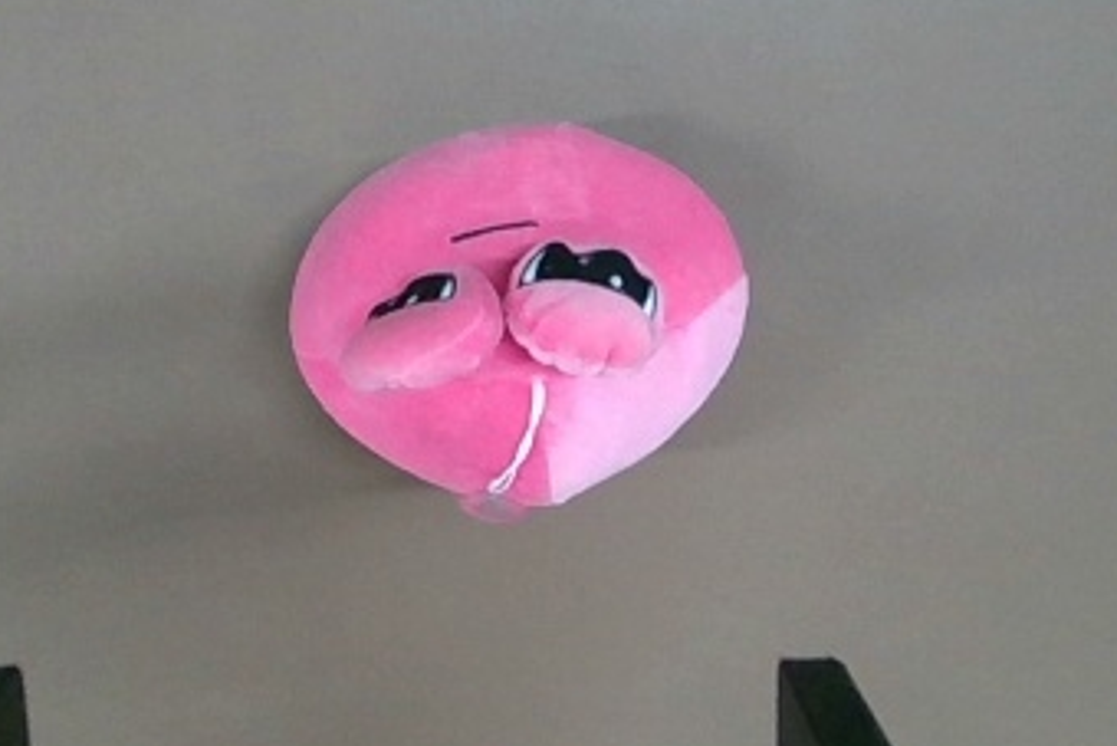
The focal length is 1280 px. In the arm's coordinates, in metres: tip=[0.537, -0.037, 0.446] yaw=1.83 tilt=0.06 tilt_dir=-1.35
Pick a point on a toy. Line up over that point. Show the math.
Toy: pixel (520, 300)
Spot straight below the gripper: (493, 308)
Offset right in the image ≈ 0.009 m
Offset up in the image ≈ 0.002 m
Image right, in the arm's axes = (cos(yaw), sin(yaw)) = (cos(1.83), sin(1.83)) = (-0.256, 0.967)
Image up, in the arm's axes = (-sin(yaw), cos(yaw)) = (-0.967, -0.256)
Move = offset right × image right + offset up × image up = 0.009 × (-0.256, 0.967) + 0.002 × (-0.967, -0.256) = (-0.004, 0.008) m
Goal = tip + move = (0.537, -0.037) + (-0.004, 0.008) = (0.533, -0.029) m
Length of the move = √((-0.004)² + 0.008²) = 0.009 m
Already lined up (within 0.02 m)? 0.009 < 0.02, so yes
